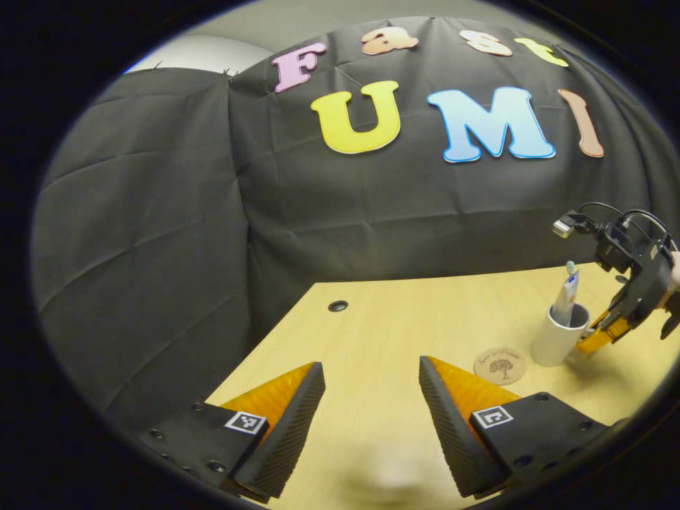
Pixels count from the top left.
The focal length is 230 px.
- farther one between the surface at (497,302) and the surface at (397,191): surface at (397,191)
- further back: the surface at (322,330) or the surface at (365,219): surface at (365,219)
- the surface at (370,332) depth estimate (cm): 50
